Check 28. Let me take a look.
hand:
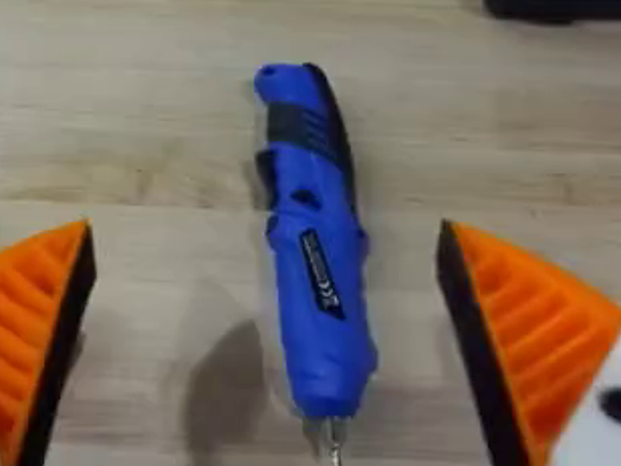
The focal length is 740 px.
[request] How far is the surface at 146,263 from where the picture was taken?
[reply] 42.7 centimetres
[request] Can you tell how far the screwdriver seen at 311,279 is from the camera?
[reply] 38.7 centimetres
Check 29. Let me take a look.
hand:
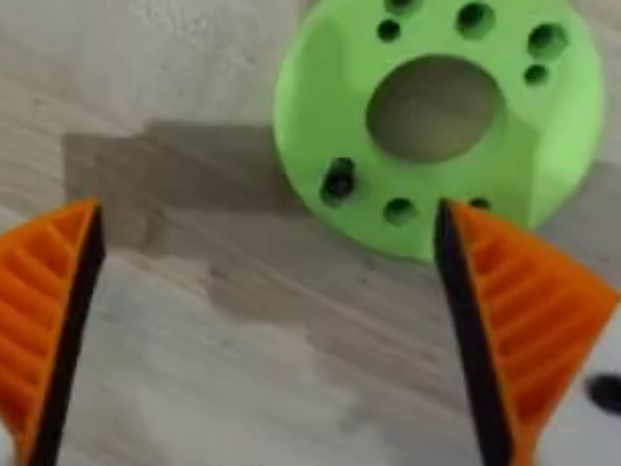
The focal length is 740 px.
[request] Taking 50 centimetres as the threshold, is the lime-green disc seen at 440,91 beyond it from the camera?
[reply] no
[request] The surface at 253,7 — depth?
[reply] 21.0 centimetres
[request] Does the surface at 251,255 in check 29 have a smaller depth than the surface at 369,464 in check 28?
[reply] yes
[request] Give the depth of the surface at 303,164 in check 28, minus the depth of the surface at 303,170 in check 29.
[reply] 20.0 centimetres
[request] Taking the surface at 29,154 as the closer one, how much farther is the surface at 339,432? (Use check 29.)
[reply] 4.4 centimetres
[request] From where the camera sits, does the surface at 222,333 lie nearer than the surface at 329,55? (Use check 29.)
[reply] no
